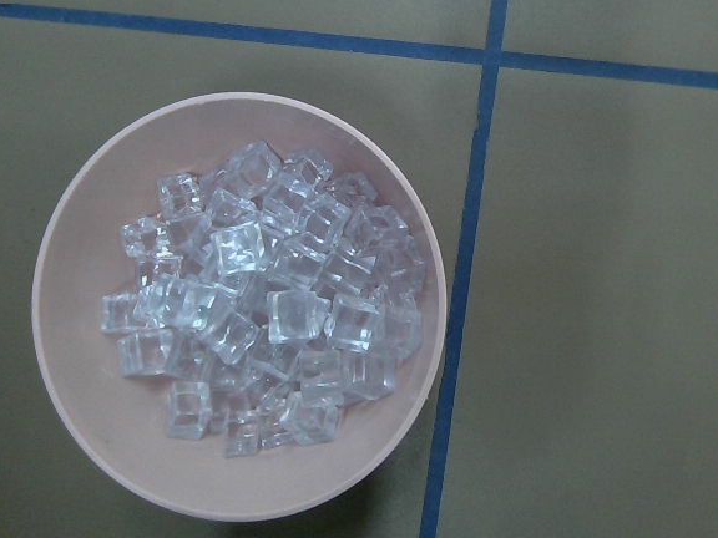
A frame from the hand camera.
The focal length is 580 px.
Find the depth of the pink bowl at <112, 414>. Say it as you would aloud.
Thirty centimetres.

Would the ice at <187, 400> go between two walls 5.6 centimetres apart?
Yes.

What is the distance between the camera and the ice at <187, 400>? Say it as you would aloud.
Thirty-two centimetres.

